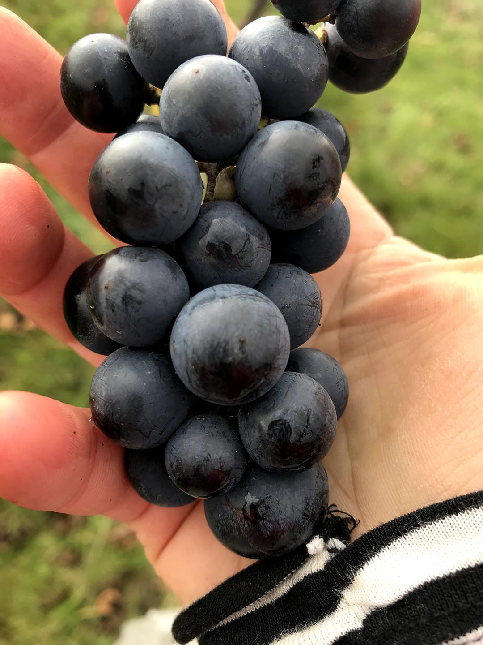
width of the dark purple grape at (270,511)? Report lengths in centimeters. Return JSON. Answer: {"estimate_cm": 1.8}
